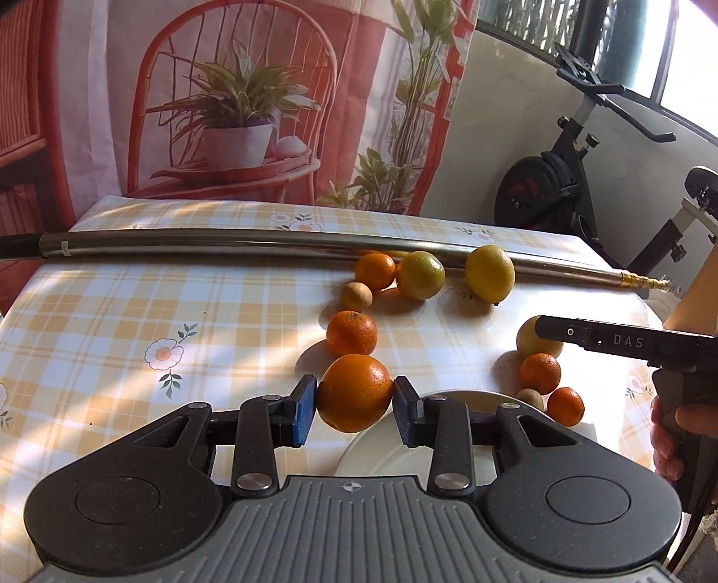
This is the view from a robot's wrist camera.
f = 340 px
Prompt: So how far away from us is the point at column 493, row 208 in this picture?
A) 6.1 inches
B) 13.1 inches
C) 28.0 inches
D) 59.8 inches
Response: D

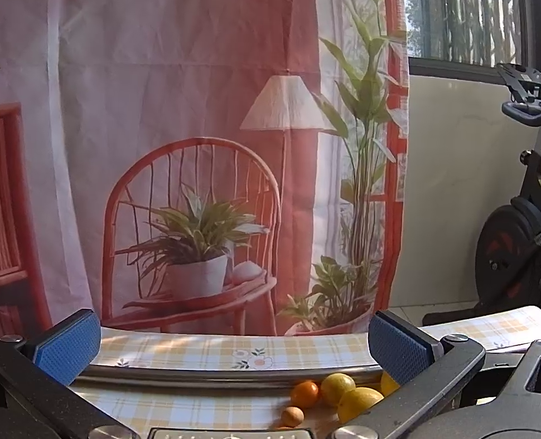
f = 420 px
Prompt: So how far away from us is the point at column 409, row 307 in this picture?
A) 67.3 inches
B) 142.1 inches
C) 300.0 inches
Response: A

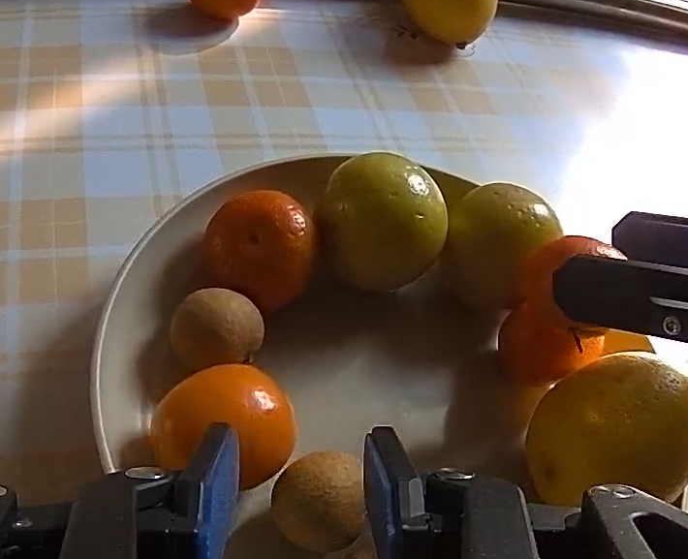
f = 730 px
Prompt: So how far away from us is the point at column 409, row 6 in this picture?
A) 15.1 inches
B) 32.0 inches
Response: A

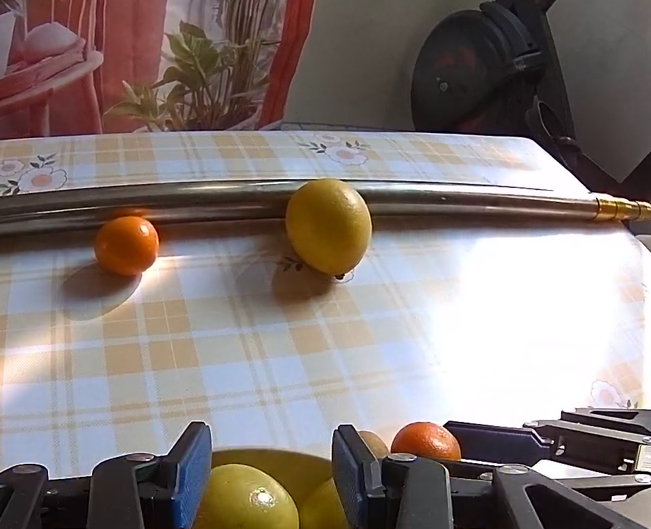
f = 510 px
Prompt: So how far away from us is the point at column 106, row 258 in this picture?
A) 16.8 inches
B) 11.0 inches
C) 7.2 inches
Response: B

